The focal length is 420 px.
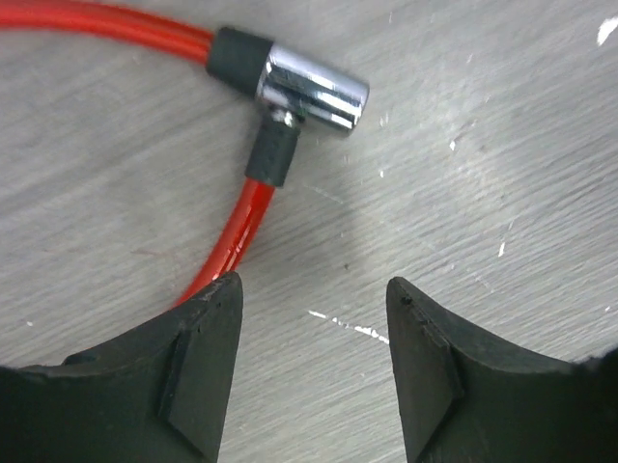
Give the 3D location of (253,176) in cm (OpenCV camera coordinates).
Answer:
(-2.2, -2.2, 16.7)

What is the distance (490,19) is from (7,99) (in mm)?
201

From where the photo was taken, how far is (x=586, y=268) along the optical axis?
8.11 inches

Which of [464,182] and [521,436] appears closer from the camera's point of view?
[521,436]

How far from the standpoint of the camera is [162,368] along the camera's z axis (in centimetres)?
7.4

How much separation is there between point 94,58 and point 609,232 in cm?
24.8

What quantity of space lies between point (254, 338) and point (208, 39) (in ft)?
0.437

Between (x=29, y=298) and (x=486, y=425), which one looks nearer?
(x=486, y=425)

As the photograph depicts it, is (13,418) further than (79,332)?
No

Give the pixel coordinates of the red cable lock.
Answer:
[310, 89]

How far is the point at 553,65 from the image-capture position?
18.0 cm

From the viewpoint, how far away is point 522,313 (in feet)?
0.689

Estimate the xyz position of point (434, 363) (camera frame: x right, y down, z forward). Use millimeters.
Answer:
(26, 27, 85)

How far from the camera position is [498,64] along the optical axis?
179mm

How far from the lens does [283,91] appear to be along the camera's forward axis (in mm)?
155

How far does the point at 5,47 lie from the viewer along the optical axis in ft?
0.538

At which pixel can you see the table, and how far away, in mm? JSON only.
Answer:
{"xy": [538, 174], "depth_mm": 192}

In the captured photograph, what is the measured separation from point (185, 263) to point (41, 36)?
0.107 metres

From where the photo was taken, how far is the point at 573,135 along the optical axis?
189mm
